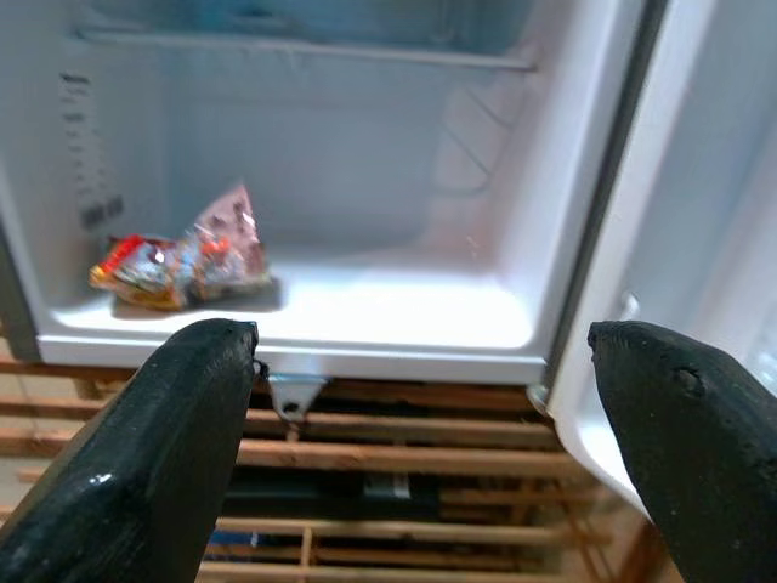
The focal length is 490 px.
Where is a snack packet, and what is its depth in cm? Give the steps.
Location: (214, 261)
Endpoints: (119, 297), (257, 233)
Span in the image = √((257 - 119)² + (297 - 233)²) = 152 px
True span ≈ 10.4 cm
Distance = focal length · true span / span in the image = 490 · 10.4 / 152 = 33.5 cm
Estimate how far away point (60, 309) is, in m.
0.343
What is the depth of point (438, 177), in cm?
49.2
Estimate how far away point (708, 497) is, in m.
0.068
